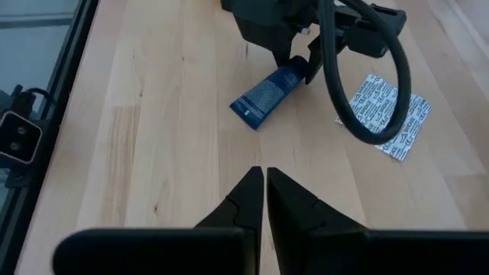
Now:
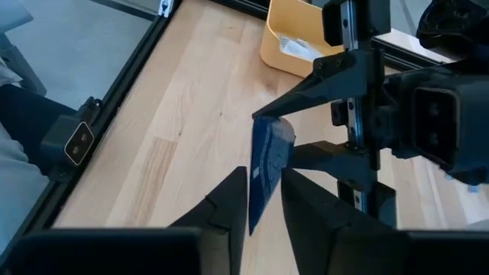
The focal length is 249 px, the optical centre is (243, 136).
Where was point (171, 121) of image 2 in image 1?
[128, 85]
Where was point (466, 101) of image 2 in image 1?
moved
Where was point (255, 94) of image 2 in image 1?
[218, 23]
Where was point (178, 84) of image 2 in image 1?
[126, 44]
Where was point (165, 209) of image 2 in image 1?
[144, 179]
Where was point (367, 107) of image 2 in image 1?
moved
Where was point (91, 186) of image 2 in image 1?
[56, 181]
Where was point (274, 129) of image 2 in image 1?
moved
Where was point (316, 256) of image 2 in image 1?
on the gripper
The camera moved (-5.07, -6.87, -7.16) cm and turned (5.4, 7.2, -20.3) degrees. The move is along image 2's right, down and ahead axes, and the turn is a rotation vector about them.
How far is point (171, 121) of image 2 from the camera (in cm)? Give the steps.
Same point in image 1: (128, 85)
Lens distortion: small
With the camera's turn undone = (128, 85) rotated by (-5.4, -7.2, 20.3) degrees = (114, 63)
Disparity in y = 63 - 121 = -58 px
Pixels from centre = 63 - 136 = -73 px
Depth = (focal length * move down - pixels from centre * move ahead) / disparity = (249 * (-6.87) - (-73) * (-7.16)) / (-58) = (-1710.63 - 522.68) / (-58) = -2233.31 / (-58) = 38.5 cm
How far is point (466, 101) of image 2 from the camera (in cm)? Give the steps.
Same point in image 1: it moved, so can't triangulate
Estimated depth ≈ 12.9 cm
